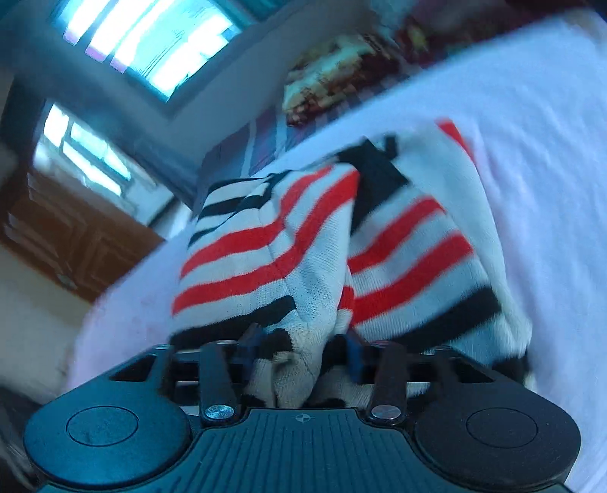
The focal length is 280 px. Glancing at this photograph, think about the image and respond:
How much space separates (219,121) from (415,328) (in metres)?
1.830

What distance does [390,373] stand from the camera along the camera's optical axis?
7.3 cm

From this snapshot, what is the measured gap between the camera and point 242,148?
4.573 feet

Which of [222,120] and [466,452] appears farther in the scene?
[222,120]

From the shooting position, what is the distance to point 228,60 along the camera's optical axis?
51.57 inches

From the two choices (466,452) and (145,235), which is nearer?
(466,452)

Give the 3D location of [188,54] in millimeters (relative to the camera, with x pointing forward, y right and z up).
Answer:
(1350, -746, 1348)

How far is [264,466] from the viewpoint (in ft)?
0.140

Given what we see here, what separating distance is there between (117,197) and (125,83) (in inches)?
92.49

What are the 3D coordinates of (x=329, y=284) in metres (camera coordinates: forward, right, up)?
(0.150, 0.014, -0.012)

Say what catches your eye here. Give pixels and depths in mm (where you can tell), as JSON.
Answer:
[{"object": "garment", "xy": [288, 243]}, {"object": "wooden cabinet", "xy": [64, 235], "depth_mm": 1654}]

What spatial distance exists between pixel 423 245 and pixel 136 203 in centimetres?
412.7

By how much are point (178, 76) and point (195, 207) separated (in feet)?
3.319

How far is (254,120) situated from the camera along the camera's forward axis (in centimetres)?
155.3

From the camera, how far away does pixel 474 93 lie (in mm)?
219

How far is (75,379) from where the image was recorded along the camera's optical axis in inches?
24.34

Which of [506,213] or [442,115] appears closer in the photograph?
[506,213]

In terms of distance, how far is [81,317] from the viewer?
1.687 metres
